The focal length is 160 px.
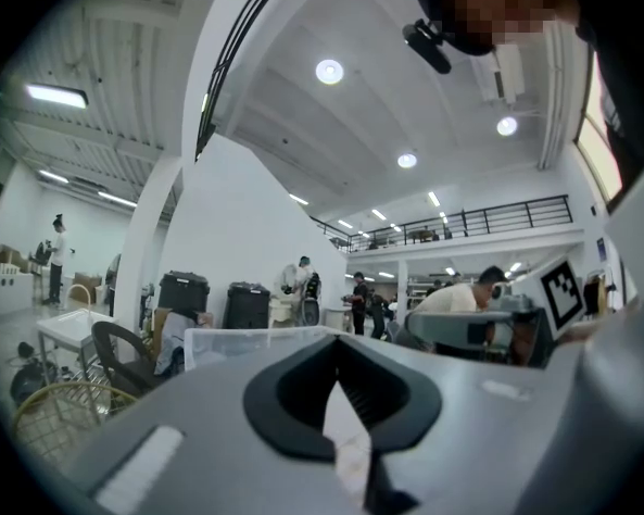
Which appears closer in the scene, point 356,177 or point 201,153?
point 201,153

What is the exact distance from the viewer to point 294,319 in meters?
2.959

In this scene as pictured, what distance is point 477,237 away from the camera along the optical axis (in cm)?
304.9

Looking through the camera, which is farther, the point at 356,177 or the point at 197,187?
the point at 356,177

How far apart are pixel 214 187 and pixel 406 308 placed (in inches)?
227.90

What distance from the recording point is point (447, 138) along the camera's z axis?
362.3cm

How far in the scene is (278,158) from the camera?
6.009 meters

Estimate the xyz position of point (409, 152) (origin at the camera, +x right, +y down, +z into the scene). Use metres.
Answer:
(3.021, -3.672, 4.646)

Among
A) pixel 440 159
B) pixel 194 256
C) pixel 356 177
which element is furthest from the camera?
pixel 356 177

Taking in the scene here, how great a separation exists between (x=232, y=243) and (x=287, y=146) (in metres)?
4.821

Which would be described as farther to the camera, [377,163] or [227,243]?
[377,163]

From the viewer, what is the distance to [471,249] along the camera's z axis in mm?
3201

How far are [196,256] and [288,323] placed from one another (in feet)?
6.266

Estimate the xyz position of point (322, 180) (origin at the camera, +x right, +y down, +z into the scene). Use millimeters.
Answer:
(-27, -3489, 7033)

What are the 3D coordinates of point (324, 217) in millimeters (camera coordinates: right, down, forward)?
(124, -2481, 10022)

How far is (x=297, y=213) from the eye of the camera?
12.088 ft

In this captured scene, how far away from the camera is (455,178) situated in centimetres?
495.1

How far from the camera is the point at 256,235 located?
2966 millimetres

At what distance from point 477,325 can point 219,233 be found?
3068mm

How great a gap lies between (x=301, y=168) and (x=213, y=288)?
5.974 metres

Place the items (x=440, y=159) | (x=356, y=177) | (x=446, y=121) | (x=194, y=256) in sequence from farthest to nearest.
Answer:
(x=356, y=177) → (x=440, y=159) → (x=446, y=121) → (x=194, y=256)

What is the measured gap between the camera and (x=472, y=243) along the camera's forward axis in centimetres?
318.6

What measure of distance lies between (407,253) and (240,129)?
7.254m
